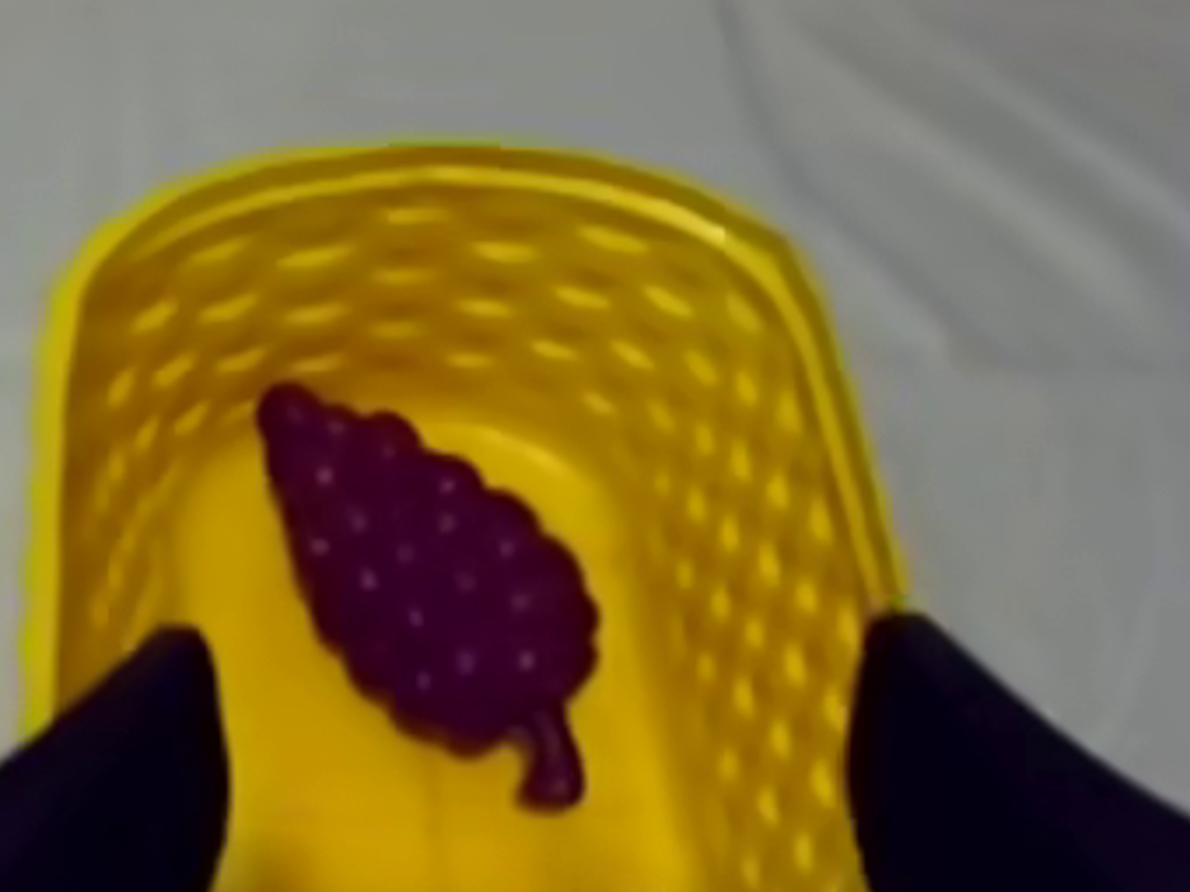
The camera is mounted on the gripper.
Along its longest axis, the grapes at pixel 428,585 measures 0.117 metres.
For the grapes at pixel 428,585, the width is 0.063 metres.
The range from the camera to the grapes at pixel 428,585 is 0.329 metres.
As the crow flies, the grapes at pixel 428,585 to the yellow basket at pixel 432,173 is 0.101 metres.
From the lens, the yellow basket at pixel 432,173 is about 0.328 metres away.
